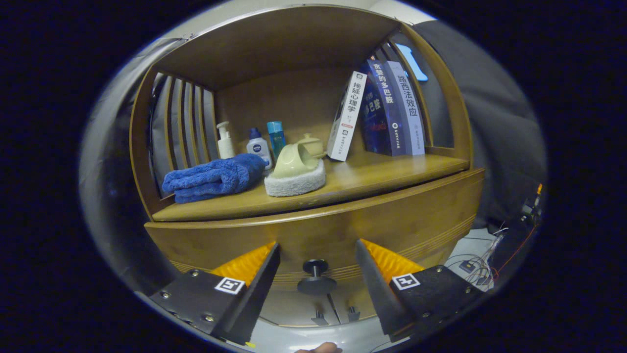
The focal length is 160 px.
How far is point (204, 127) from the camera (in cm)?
35.8
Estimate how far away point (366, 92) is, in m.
0.32
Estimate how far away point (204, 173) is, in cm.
19.5
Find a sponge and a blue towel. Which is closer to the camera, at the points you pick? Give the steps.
Sponge: at (292, 185), depth ≈ 16.5 cm
Blue towel: at (223, 177), depth ≈ 19.8 cm
Depths: 16.5 < 19.8
Answer: sponge
